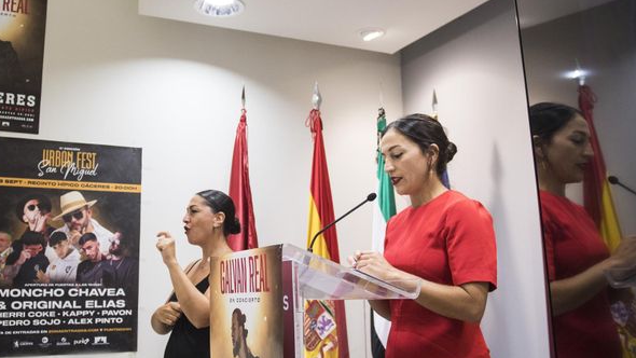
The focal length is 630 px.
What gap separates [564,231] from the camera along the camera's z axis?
80 cm

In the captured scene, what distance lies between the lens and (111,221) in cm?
285

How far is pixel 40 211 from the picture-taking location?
2.73 metres

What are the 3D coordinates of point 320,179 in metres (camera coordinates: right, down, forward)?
(0.01, 0.00, 3.11)

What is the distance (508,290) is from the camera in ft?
9.18

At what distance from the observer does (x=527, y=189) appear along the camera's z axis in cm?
273

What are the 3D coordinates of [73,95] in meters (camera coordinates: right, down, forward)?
(-1.13, -0.39, 2.88)

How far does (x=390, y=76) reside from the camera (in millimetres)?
3672

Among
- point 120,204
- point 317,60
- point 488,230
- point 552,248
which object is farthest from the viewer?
point 317,60

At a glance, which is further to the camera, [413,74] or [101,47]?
[413,74]

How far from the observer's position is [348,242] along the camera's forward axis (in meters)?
3.36

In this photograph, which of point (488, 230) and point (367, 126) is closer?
point (488, 230)

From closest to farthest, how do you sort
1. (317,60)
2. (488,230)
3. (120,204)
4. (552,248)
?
(552,248) < (488,230) < (120,204) < (317,60)

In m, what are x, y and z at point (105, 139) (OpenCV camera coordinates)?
(-0.99, -0.18, 2.91)

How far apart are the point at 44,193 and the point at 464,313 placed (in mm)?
2003

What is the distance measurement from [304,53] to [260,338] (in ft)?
8.45

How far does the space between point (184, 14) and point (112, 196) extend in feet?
3.02

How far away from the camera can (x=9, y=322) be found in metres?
2.60

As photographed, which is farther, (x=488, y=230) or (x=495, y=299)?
(x=495, y=299)

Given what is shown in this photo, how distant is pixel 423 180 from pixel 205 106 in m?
1.66

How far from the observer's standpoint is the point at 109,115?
116 inches

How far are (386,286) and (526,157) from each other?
5.51 feet

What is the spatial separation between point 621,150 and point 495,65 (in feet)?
8.08
